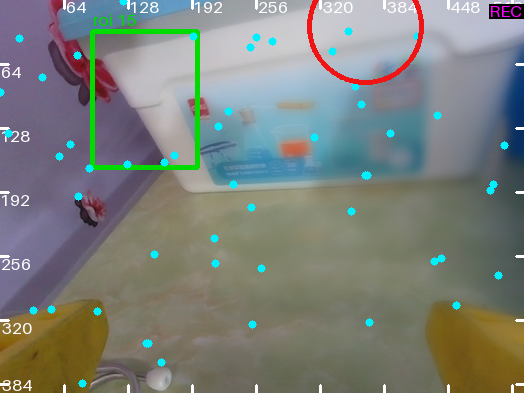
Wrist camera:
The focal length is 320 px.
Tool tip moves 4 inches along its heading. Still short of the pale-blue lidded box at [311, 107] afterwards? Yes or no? yes
